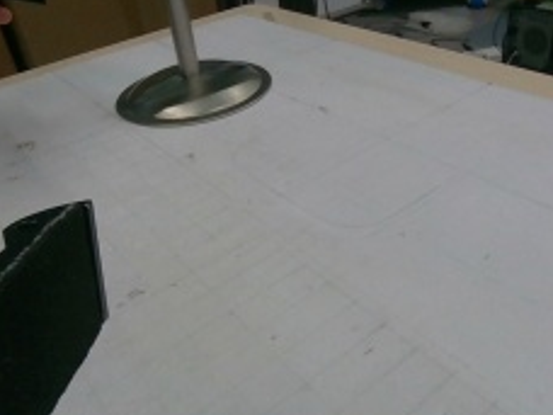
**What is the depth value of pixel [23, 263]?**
73 millimetres

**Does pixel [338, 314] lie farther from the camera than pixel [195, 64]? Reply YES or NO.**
NO

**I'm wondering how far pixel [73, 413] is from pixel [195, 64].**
347 millimetres

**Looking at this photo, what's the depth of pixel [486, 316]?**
233 millimetres

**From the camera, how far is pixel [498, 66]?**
481 millimetres

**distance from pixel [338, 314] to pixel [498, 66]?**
346 millimetres

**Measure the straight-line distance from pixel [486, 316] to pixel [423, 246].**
55 millimetres

